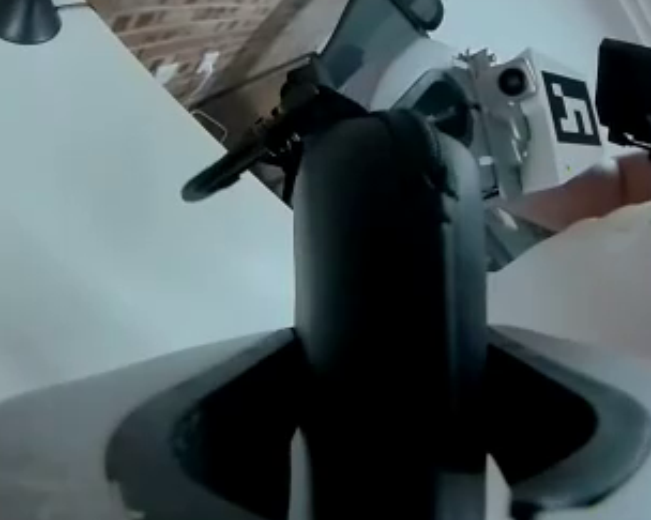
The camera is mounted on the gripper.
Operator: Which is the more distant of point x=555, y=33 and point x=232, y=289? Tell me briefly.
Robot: Point x=555, y=33 is the more distant one.
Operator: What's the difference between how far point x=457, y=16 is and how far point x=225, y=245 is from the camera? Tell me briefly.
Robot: Point x=457, y=16 is 58.4in farther back.
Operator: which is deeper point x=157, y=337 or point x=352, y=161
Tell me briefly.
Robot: The farther one is point x=157, y=337.
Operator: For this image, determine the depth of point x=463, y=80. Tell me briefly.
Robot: I'd say 6.2in.
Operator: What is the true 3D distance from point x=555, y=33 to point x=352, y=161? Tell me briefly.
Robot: roughly 114.0in
